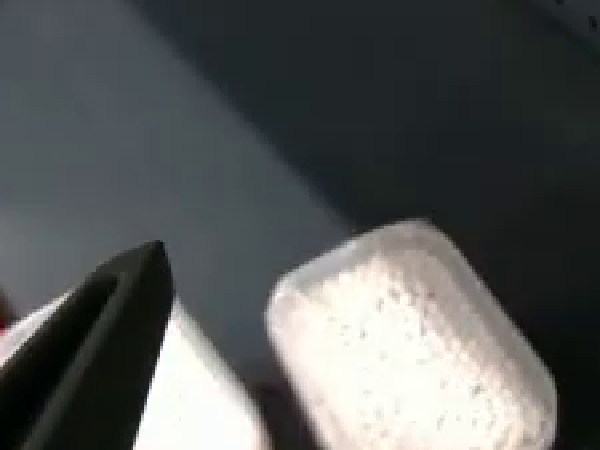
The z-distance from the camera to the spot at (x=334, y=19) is 48 centimetres.
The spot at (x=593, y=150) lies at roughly 38 centimetres from the camera.
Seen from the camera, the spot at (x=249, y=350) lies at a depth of 36 centimetres.
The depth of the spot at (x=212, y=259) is 39 centimetres.
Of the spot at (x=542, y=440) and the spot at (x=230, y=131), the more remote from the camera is the spot at (x=230, y=131).
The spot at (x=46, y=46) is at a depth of 51 centimetres.
